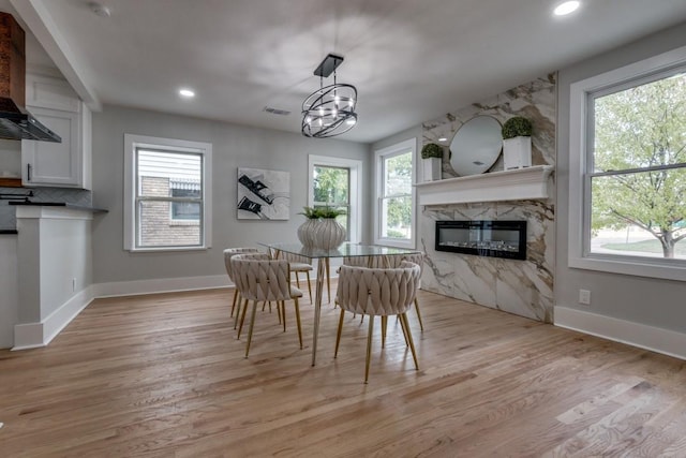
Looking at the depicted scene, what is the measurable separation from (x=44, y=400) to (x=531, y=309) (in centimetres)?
402

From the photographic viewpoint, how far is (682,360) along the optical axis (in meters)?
2.31

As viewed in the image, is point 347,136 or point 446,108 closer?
point 446,108

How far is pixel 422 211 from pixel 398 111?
152cm

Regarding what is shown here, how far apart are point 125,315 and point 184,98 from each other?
2601mm

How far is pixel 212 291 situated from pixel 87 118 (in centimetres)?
267

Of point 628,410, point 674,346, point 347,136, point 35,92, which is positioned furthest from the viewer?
point 347,136

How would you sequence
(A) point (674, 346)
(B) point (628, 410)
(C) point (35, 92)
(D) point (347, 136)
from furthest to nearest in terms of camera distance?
(D) point (347, 136) > (C) point (35, 92) > (A) point (674, 346) > (B) point (628, 410)

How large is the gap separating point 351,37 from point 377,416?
8.85 feet

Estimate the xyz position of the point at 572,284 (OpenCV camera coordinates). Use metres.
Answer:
(2.22, 0.54, 3.04)

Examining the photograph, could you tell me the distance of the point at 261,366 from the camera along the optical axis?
7.18ft

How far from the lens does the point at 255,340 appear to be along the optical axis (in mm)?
2654

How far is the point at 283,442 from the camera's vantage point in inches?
56.8

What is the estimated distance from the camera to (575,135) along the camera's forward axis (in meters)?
2.98

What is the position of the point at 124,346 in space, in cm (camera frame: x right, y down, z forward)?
(-174, 94, 251)

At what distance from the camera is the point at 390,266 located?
307 cm

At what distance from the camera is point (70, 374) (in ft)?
6.73

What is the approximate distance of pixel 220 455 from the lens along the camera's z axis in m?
1.36

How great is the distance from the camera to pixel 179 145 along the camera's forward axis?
177 inches

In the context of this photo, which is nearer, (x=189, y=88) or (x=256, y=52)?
(x=256, y=52)

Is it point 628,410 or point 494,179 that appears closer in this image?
point 628,410

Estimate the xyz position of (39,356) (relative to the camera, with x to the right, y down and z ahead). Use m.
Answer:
(-2.24, 0.94, 2.31)

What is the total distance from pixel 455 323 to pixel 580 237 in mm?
1430
